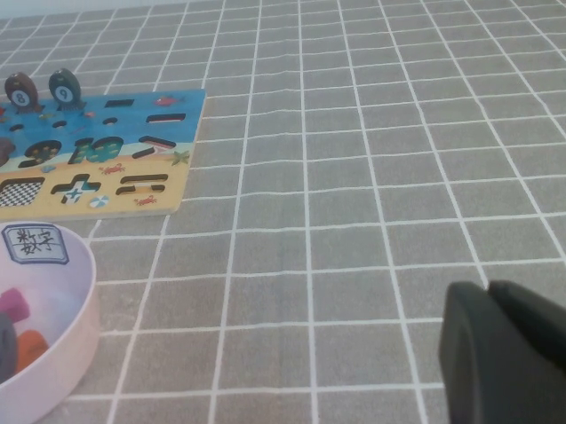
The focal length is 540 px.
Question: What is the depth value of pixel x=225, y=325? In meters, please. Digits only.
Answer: 0.289

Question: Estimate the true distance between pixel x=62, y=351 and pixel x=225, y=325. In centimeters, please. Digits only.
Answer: 8.4

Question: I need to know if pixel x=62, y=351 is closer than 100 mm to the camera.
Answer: no

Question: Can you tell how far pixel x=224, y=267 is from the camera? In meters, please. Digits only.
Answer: 0.323

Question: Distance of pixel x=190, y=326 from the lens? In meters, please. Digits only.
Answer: 0.290

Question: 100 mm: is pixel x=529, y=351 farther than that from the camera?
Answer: no

